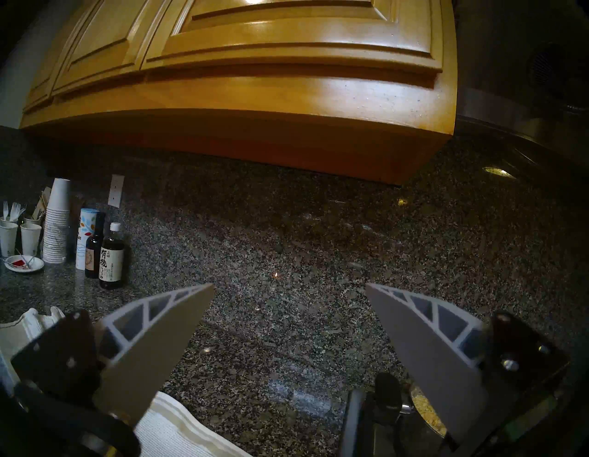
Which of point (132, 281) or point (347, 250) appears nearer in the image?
point (347, 250)

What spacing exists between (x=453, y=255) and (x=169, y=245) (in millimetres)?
730

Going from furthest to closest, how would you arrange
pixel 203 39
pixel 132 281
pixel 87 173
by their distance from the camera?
1. pixel 87 173
2. pixel 132 281
3. pixel 203 39

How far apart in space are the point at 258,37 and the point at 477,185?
1.611 feet

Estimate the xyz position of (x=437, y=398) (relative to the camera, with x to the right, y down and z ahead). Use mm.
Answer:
(49, 57, 61)

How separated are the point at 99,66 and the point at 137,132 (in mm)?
204

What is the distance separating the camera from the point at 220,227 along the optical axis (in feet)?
1.93

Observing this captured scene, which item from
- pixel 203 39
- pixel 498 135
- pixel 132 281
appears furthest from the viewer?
pixel 132 281

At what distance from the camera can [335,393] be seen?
0.44 meters

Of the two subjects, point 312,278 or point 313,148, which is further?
point 312,278

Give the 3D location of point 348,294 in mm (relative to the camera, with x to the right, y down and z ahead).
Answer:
(131, 153, 495)

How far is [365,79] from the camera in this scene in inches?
8.74

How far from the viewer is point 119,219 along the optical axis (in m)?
0.70

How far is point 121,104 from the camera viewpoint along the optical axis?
32.9 centimetres

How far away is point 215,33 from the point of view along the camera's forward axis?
25.3 cm

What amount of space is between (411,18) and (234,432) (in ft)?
1.96

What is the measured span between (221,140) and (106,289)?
0.58 m

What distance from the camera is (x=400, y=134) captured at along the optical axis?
0.24m

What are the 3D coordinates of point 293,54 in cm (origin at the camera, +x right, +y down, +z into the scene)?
(0.4, -19.1, 22.7)

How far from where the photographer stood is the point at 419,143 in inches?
9.68

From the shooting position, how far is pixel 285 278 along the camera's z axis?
538mm

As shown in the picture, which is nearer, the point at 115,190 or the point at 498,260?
the point at 498,260

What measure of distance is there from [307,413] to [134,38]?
73.7 centimetres
